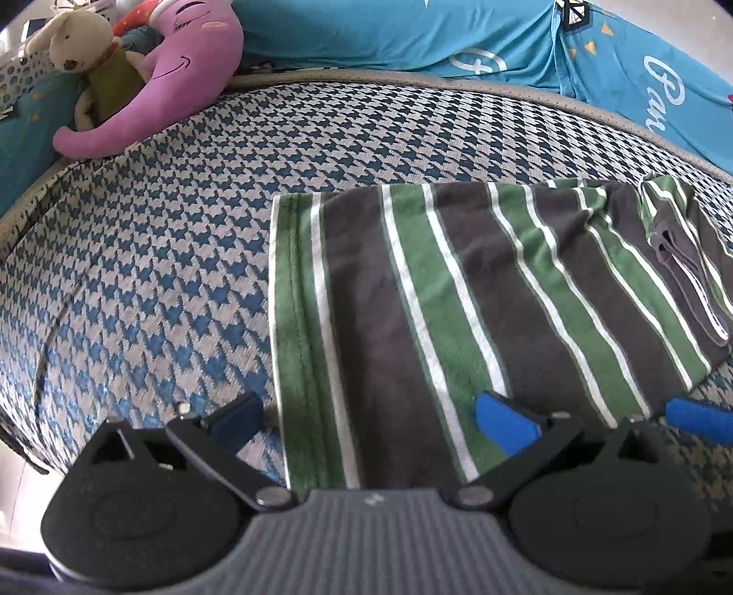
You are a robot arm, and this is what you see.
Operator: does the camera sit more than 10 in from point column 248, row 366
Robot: no
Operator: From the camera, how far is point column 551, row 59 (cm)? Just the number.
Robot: 30.9
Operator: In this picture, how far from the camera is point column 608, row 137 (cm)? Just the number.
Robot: 29.6
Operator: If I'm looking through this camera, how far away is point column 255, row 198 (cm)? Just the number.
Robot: 24.6
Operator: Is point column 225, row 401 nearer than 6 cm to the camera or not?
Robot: no
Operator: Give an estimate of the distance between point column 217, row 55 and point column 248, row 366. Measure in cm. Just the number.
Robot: 39.1
